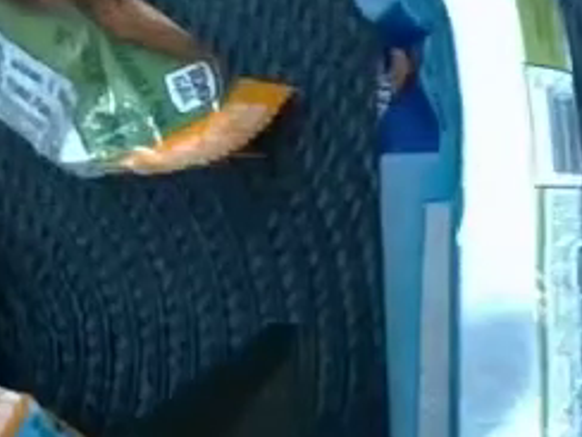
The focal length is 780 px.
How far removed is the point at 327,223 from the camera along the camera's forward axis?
147 millimetres

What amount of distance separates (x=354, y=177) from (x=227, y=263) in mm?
29

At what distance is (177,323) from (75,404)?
25 mm

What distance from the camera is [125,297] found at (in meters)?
0.15

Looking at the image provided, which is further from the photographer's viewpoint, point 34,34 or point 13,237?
point 13,237

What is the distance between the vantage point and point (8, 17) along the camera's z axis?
0.14 meters

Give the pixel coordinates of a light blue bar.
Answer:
(483, 314)

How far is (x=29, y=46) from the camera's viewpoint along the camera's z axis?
0.447ft

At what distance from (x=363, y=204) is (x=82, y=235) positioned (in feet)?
0.18

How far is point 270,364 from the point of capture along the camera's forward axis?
90 millimetres

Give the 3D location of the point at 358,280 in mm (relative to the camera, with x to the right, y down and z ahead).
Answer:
(13, 12, 145)

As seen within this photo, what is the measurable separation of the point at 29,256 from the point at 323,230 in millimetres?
58

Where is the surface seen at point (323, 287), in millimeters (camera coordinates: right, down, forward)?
(6, 13, 146)

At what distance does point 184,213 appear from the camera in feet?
0.50

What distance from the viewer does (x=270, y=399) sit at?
0.09 m

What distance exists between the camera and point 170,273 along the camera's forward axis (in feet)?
0.50
